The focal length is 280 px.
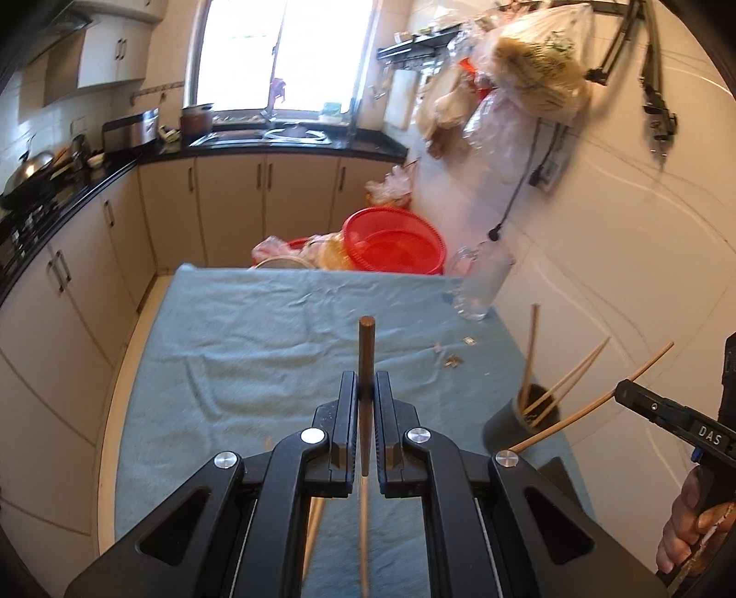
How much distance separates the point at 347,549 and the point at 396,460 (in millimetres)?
282

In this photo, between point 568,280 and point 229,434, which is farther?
point 568,280

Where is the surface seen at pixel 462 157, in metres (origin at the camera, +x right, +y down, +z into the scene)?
(0.345, -0.532, 0.861)

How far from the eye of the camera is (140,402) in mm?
289

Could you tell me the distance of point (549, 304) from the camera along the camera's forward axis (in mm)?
570

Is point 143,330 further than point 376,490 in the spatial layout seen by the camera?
Yes

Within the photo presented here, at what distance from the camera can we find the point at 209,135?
1.264 m

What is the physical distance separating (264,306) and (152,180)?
49.94 inches

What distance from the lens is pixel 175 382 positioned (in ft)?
1.085

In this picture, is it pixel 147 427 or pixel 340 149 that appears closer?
pixel 147 427

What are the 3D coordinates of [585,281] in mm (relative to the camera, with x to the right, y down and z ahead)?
(467, -53, 465)

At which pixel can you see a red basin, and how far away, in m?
[395,241], 1.010 m

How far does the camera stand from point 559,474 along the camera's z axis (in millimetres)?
318

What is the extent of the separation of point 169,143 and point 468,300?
1756 mm

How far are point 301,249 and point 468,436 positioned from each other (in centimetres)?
78.1

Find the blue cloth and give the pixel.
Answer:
(257,340)

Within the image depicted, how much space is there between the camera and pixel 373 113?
5.027 feet

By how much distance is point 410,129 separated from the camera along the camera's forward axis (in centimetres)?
124.6

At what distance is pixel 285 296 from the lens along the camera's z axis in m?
0.510

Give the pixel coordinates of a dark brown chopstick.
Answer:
(366, 349)
